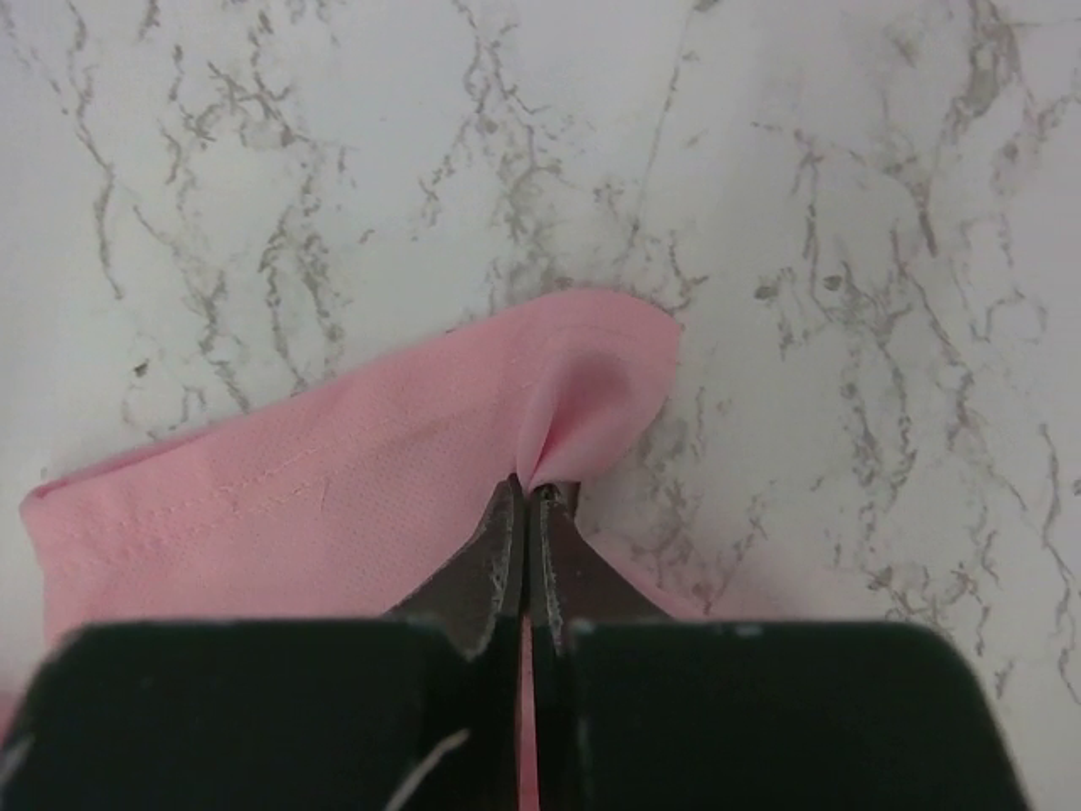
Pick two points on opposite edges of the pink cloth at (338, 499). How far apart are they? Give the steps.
Real span ≈ 15.4 cm
Edge pixels: (45, 610), (673, 374)
Apparent span = √((673 − 45)² + (610 − 374)²) = 671 px
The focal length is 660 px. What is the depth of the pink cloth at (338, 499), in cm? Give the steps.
Depth = focal length × real span / apparent span = 660 × 15.4 / 671 = 15.1 cm
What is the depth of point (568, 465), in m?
0.15
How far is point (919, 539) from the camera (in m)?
0.16
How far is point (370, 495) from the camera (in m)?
0.15
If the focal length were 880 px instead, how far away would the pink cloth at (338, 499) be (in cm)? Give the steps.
Depth = focal length × real span / apparent span = 880 × 15.4 / 671 = 20.2 cm
